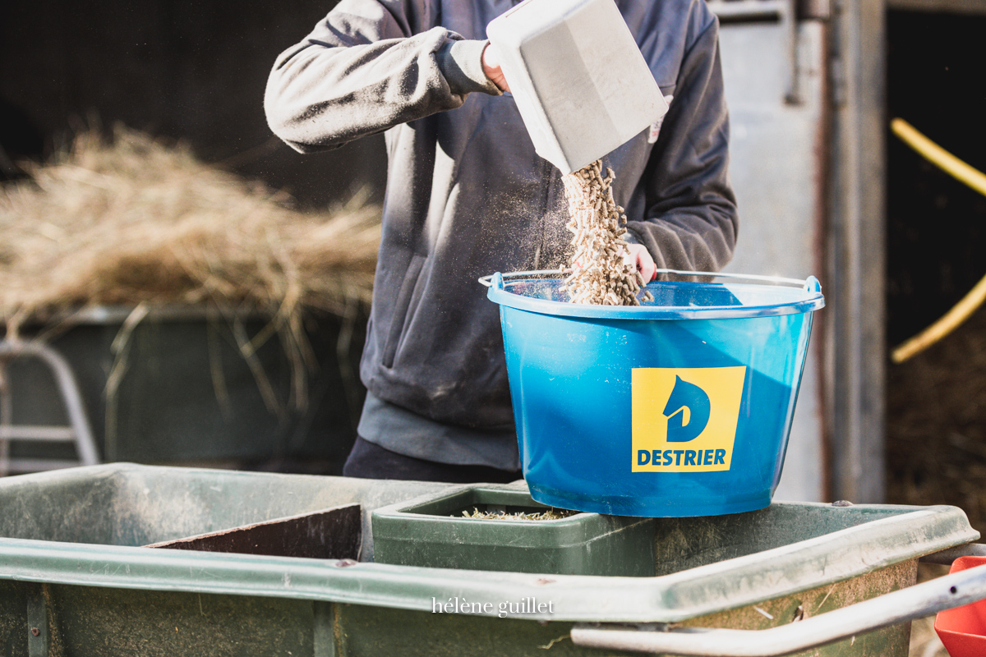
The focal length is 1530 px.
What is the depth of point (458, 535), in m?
1.781
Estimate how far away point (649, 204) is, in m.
2.374
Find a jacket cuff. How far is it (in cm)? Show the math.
Pixel: (464, 67)
Opposite edges: (444, 43), (490, 94)
Apparent size = √((490 - 444)² + (94 - 43)²) = 69 px
Real size ≈ 8.4 cm
Depth = focal length × real size / apparent size = 1530 × 8.4 / 69 = 186.3 cm
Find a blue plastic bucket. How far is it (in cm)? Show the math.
Pixel: (654, 391)
Opposite edges: (512, 397), (795, 388)
Apparent size = √((795 - 512)² + (397 - 388)²) = 283 px
Real size ≈ 33.0 cm
Depth = focal length × real size / apparent size = 1530 × 33.0 / 283 = 178.4 cm
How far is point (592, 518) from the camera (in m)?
1.803
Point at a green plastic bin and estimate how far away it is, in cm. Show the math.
Pixel: (511, 538)
Opposite edges: (373, 526), (652, 548)
Apparent size = √((652 - 373)² + (548 - 526)²) = 280 px
Real size ≈ 32.9 cm
Depth = focal length × real size / apparent size = 1530 × 32.9 / 280 = 179.8 cm
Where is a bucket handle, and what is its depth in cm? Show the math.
Pixel: (547, 272)
Opposite edges: (482, 277), (819, 284)
Apparent size = √((819 - 482)² + (284 - 277)²) = 337 px
Real size ≈ 41.5 cm
Depth = focal length × real size / apparent size = 1530 × 41.5 / 337 = 188.4 cm
